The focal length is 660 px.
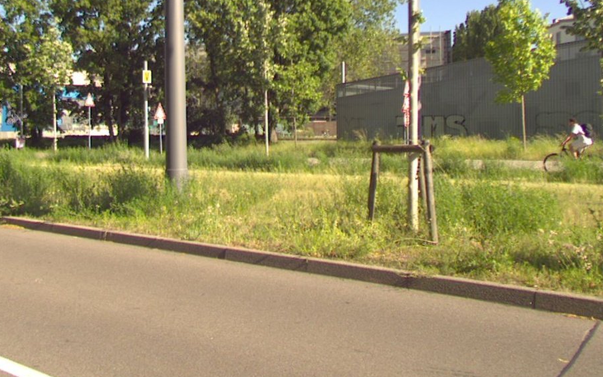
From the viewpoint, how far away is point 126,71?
48481 millimetres

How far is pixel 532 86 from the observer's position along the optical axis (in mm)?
31092

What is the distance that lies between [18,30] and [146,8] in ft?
31.2

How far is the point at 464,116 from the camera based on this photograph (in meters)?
39.8

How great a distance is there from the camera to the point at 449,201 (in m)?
9.10

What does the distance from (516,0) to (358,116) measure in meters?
14.4

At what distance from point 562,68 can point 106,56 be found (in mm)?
29462

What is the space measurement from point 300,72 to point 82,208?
2859 centimetres

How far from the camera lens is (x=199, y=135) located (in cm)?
4863

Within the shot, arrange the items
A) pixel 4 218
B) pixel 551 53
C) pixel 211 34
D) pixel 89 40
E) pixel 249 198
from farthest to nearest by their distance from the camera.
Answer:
1. pixel 211 34
2. pixel 89 40
3. pixel 551 53
4. pixel 249 198
5. pixel 4 218

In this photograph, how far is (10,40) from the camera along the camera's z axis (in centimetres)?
4742

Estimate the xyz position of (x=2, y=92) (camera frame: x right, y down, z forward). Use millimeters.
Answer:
(-22109, -6784, 46139)

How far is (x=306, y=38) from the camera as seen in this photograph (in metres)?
41.8

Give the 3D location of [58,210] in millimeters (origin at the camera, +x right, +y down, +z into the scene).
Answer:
(-3771, 357, 9994)

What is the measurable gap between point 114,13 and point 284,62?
13.9 meters

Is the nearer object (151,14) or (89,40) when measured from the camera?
(89,40)

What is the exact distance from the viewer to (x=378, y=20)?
5406 cm

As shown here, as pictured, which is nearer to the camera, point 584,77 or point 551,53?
point 551,53

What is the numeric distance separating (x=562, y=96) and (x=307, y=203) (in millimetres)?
29633

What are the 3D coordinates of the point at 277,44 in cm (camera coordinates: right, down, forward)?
(-78, -455, 2139)

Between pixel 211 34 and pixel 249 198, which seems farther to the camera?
pixel 211 34

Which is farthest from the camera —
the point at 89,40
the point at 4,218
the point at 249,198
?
the point at 89,40

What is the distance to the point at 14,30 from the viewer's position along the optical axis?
147ft
